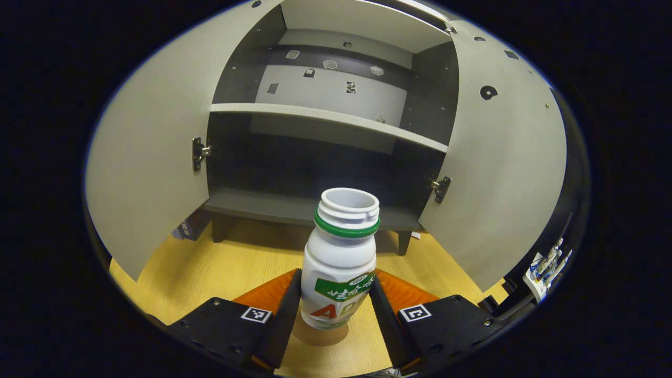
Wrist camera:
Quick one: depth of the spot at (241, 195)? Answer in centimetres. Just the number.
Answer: 30.4
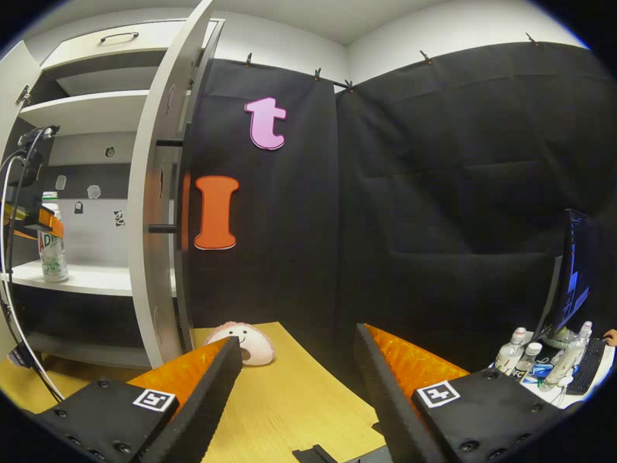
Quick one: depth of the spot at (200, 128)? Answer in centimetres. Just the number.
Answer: 91.8
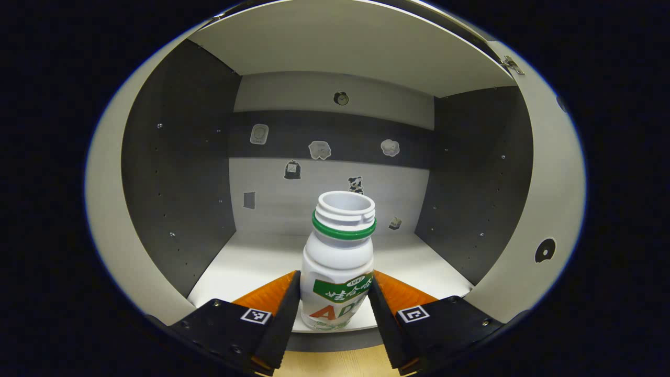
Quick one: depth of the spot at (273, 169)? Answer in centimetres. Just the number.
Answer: 33.5
